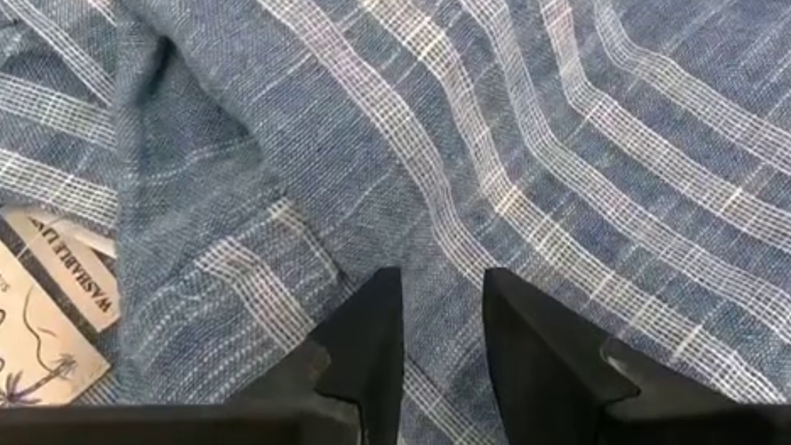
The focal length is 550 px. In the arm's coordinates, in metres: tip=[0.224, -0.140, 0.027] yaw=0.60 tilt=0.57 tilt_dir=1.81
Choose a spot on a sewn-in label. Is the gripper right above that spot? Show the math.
Sewn-in label: pixel (0, 315)
Spot straight below the gripper: (427, 296)
Offset right in the image ≈ -0.090 m
Offset up in the image ≈ -0.004 m
Image right, in the arm's axes = (cos(yaw), sin(yaw)) = (cos(0.60), sin(0.60)) = (0.825, 0.565)
Image up, in the arm's axes = (-sin(yaw), cos(yaw)) = (-0.565, 0.825)
Move = offset right × image right + offset up × image up = -0.090 × (0.825, 0.565) + (-0.004) × (-0.565, 0.825) = (-0.072, -0.054) m
New position = tip + move = (0.224, -0.140) + (-0.072, -0.054) = (0.152, -0.194) m
Distance to move = √((-0.072)² + (-0.054)²) = 0.090 m
Lined up (within 0.02 m)? 0.090 ≥ 0.02, so no
